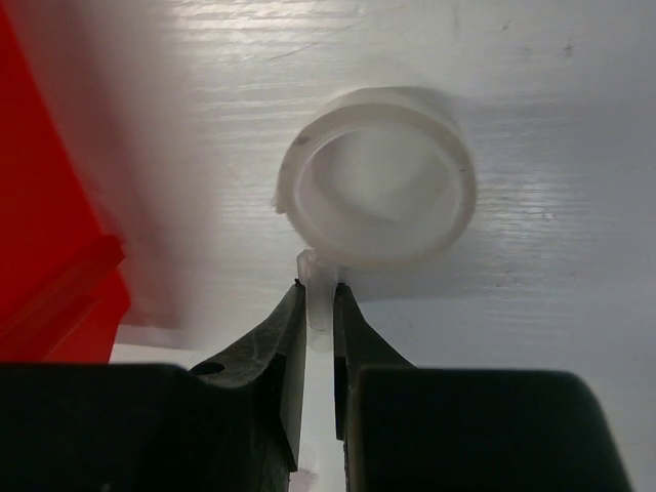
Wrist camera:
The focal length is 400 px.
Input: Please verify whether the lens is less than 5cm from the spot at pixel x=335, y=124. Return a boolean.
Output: false
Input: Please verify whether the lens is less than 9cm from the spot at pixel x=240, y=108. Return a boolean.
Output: false
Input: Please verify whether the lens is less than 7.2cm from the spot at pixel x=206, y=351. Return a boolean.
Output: false
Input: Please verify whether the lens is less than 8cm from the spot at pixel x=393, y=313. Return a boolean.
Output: false
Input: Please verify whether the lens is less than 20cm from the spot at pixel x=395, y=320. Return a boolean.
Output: true
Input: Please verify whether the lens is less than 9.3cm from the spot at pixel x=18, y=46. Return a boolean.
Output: false
